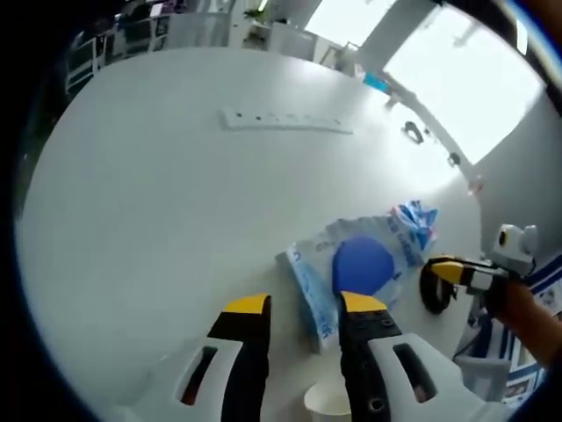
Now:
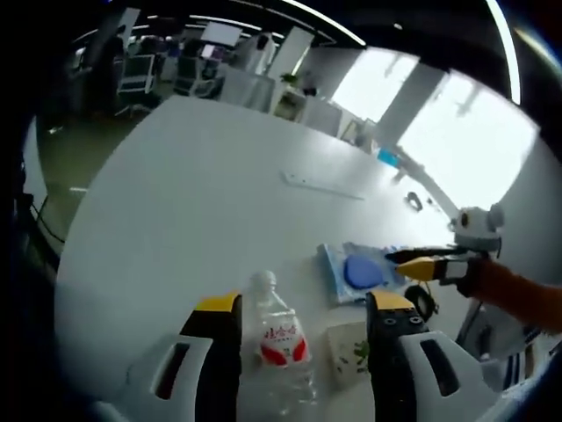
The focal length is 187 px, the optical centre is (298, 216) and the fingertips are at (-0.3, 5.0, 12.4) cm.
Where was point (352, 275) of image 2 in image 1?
[346, 277]
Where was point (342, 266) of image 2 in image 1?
[327, 271]
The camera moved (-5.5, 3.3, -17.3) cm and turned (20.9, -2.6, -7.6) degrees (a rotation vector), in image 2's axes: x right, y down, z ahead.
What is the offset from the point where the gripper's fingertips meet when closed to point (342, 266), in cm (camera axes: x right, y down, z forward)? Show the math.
Same point in image 1: (327, 271)
Lens distortion: small
Without the rotation = (327, 271) rotated by (-20.9, 2.6, 7.6) degrees = (328, 364)
Shift in y = 364 - 266 = 98 px
Pixels from centre = 364 - 216 = 148 px
Depth = (focal length · move down - pixels from centre · move ahead) / shift = (187 · 3.3 - 148 · (-17.3)) / 98 = (617.1 - (-2560.4)) / 98 = 3177.5 / 98 = 32.4 cm
Right of the camera ≈ 7.9 cm
Down from the camera ≈ 9.1 cm
Offset = (right, down, depth) - fingertips = (7.9, 9.1, 32.4) - (-0.3, 5.0, 12.4) = (8.2, 4.1, 20.0) cm
Between the fingers? no
